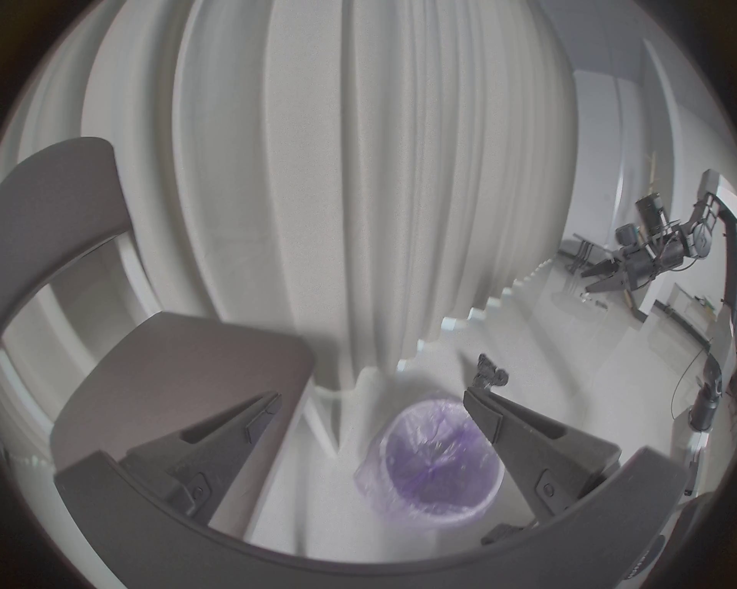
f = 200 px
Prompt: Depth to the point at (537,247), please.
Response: It's 48.0 in away.

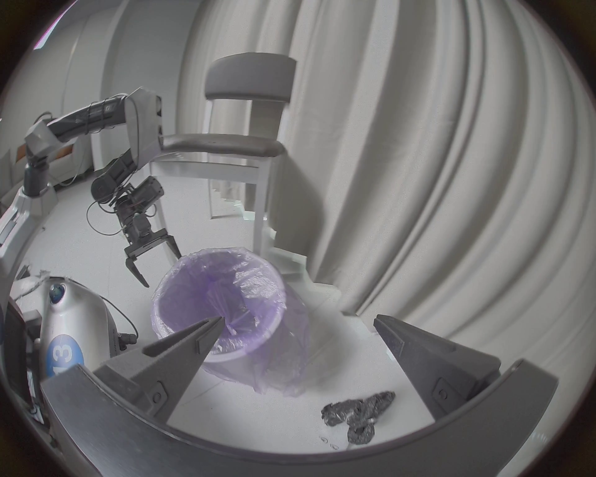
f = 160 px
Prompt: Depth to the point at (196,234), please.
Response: It's 27.2 in away.

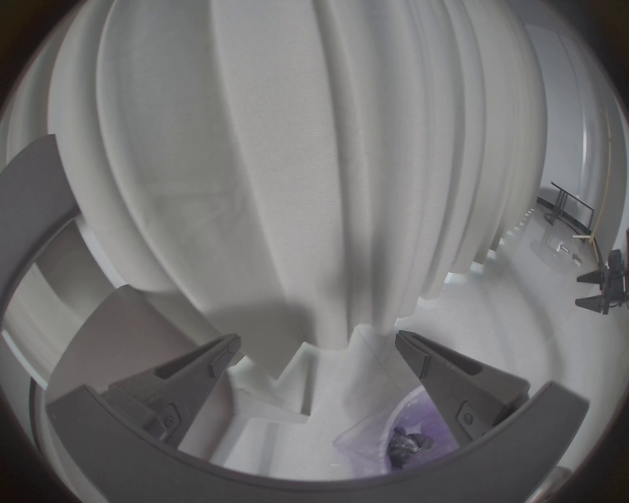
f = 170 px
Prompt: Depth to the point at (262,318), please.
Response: It's 13.6 in away.

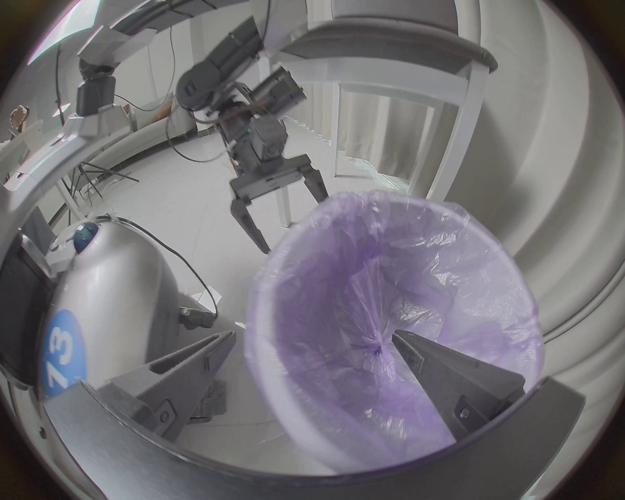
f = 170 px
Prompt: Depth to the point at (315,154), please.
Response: It's 35.1 in away.

